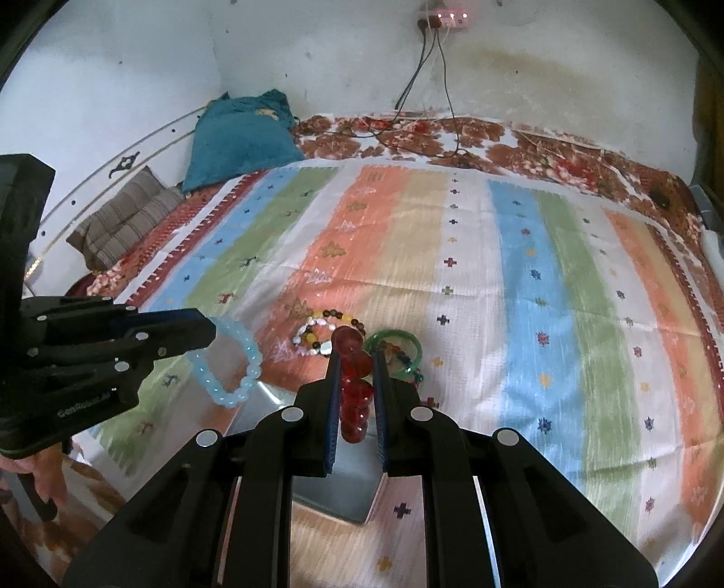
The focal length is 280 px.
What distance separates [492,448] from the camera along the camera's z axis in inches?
2.40

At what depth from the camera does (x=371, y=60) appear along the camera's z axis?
2.348 ft

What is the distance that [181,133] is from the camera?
0.780 metres

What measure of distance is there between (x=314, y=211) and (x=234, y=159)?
1.343ft

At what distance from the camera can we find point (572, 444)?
0.203 m

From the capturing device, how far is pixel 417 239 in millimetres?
452

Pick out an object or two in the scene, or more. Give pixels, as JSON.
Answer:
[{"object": "pale blue bracelet", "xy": [235, 367]}]

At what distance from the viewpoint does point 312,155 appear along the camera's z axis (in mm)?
756

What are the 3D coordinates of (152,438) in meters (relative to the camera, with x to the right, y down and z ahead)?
(-0.265, 0.180, 0.243)

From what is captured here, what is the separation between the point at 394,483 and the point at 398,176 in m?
0.605

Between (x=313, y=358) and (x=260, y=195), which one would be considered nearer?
(x=313, y=358)

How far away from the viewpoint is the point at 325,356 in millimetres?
319

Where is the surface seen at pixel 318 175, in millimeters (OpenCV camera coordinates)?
(-110, -307, 662)

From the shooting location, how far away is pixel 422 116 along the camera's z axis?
808mm

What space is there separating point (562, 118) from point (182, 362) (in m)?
1.209

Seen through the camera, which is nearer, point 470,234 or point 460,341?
point 460,341

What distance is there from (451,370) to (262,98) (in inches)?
46.52

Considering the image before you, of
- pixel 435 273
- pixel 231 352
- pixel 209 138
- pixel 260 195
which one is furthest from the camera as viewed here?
pixel 209 138
